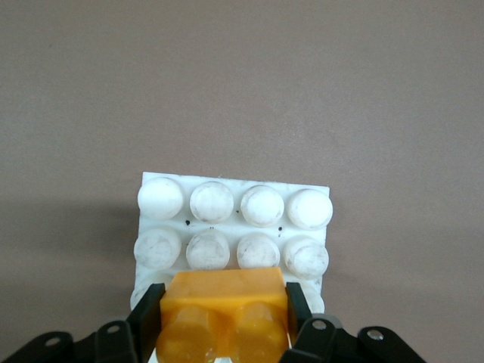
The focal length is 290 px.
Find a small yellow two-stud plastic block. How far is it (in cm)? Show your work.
Pixel: (225, 313)
Endpoints: (162, 315), (286, 315)
Size in pixels = 286 - 162 = 124 px
Real size ~ 5.9 cm
Depth = focal length * real size / size in pixels = 290 * 5.9 / 124 = 13.8 cm
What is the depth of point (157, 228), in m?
0.19
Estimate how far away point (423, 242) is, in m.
0.21
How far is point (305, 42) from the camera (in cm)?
20.4
